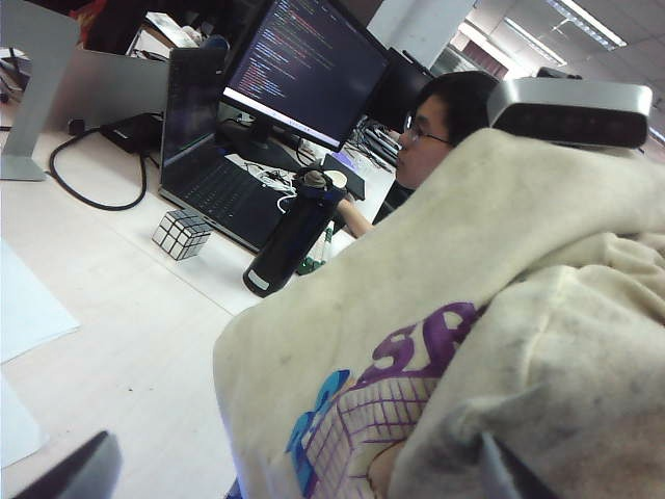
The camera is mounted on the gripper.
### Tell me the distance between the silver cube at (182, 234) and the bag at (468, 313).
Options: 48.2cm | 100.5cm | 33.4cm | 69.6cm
69.6cm

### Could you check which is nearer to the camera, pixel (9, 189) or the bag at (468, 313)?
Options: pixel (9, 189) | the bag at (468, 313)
the bag at (468, 313)

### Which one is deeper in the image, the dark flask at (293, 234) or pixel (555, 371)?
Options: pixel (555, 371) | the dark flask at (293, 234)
the dark flask at (293, 234)

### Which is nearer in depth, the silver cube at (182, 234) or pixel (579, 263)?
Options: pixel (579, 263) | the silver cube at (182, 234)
pixel (579, 263)

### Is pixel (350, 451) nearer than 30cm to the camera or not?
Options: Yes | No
Yes

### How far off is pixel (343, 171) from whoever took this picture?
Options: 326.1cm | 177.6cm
177.6cm

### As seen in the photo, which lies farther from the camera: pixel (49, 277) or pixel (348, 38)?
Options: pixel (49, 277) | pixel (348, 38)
pixel (348, 38)

